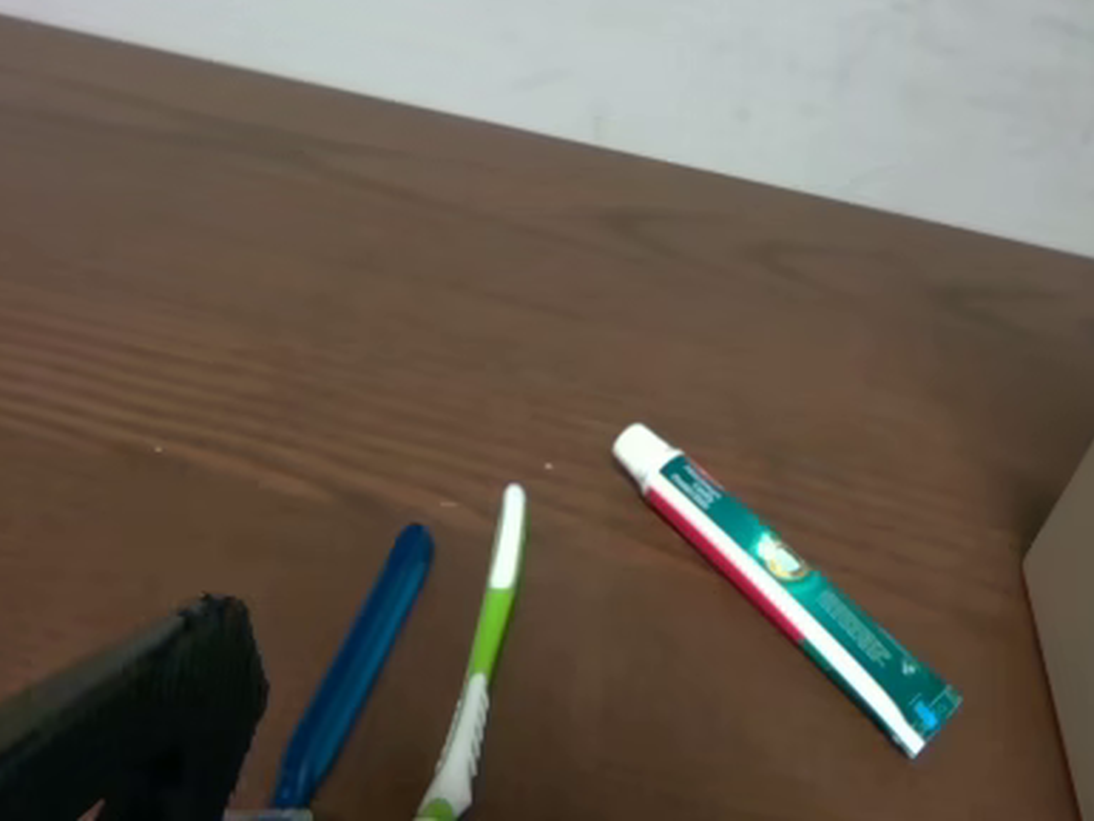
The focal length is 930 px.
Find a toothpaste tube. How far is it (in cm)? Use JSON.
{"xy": [890, 683], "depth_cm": 28.6}
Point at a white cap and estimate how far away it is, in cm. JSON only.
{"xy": [640, 450], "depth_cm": 34.2}
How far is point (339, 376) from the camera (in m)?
0.369
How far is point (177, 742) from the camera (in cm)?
8.1
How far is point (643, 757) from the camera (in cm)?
26.1
